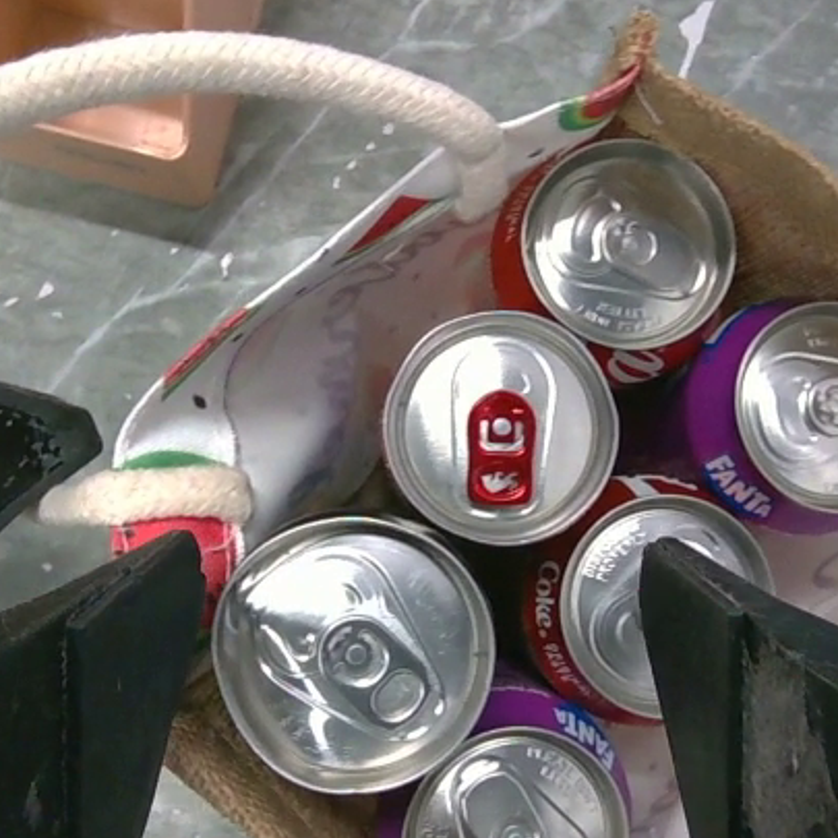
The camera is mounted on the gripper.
The straight-line distance between the gripper tips and the handle near (131, 67) is 10cm.
The straight-line distance between the gripper tips and the purple Fanta can near (805, 402) is 11cm.
The straight-line distance between the gripper tips and the red-topped can near (613, 241) is 10cm.
The straight-line distance between the gripper tips and the bag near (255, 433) is 6cm.
